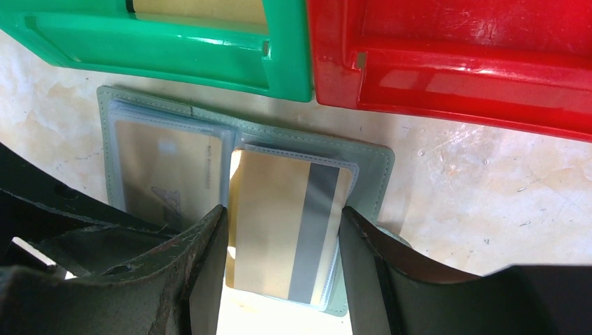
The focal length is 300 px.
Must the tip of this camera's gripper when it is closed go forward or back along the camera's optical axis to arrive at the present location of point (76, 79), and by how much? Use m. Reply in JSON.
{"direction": "forward", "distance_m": 0.020}

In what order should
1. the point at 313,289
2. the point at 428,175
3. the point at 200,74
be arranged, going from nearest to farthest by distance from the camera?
the point at 200,74
the point at 428,175
the point at 313,289

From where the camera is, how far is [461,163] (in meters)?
0.136

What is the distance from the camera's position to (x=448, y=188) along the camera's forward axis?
0.141 meters

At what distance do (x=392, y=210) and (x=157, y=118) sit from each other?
0.421ft

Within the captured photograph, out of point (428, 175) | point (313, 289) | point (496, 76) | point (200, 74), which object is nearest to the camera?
point (496, 76)

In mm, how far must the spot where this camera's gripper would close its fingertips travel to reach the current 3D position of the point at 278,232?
12

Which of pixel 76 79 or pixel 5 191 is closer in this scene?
pixel 5 191

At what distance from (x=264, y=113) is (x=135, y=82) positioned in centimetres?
7.4

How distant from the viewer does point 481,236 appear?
0.473 feet

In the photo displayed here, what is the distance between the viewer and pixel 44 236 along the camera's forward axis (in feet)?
0.440

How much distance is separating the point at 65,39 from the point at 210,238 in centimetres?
9.5

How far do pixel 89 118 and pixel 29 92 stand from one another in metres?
0.043

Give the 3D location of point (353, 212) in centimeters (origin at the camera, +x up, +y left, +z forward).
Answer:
(-1.8, -2.5, 13.0)

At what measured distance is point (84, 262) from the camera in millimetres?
150

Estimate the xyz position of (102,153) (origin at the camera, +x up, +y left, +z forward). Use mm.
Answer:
(10, 118, 182)

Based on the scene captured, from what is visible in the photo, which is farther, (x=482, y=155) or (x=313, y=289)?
(x=313, y=289)

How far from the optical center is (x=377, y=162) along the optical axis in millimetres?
144

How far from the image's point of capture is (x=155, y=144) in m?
0.157

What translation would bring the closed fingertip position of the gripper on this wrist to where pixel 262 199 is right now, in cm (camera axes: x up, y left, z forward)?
(0.6, 1.2, -0.4)

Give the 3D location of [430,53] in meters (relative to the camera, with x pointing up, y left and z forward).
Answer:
(0.033, -0.038, 0.085)

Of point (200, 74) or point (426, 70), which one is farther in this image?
point (200, 74)

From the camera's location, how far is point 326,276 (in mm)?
159

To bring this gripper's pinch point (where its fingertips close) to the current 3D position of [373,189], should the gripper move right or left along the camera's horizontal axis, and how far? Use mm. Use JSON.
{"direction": "right", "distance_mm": 42}

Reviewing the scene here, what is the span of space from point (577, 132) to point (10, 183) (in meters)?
0.205

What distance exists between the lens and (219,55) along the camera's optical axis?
10.4cm

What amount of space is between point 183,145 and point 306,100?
0.250 feet
